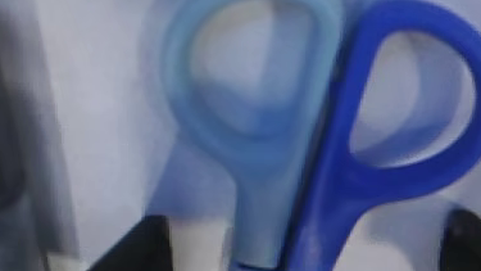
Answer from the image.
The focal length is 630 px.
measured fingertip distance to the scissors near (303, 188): 17 millimetres
